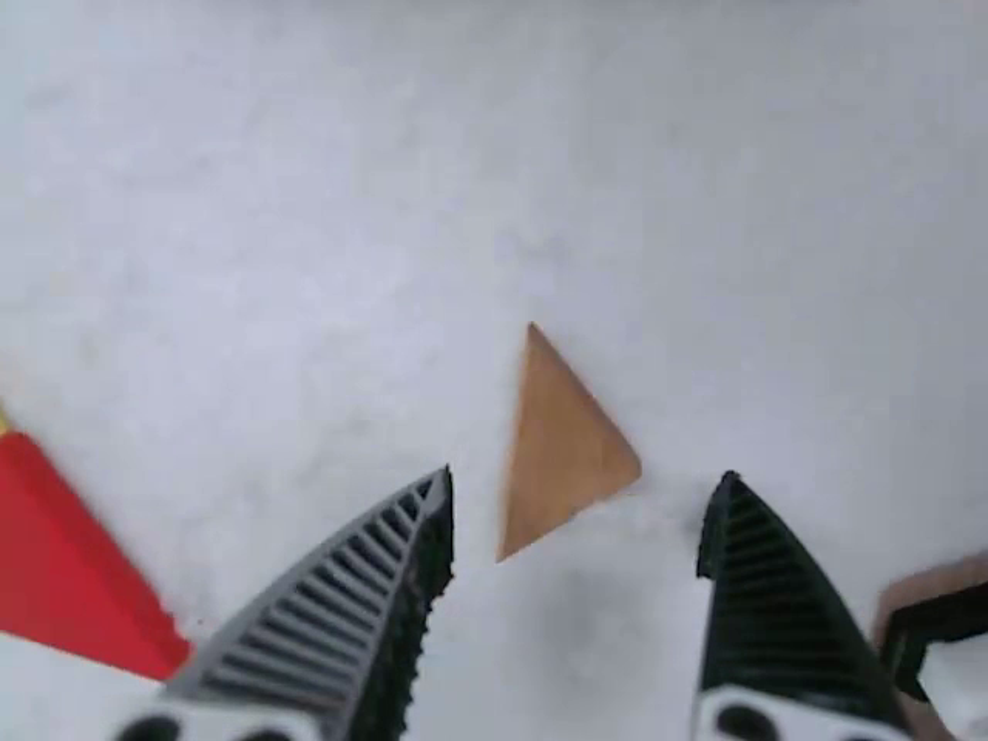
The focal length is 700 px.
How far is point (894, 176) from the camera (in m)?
0.110
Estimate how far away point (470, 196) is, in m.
0.121
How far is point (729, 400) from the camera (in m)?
0.126
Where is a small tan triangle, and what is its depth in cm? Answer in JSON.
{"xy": [561, 443], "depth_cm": 13.3}
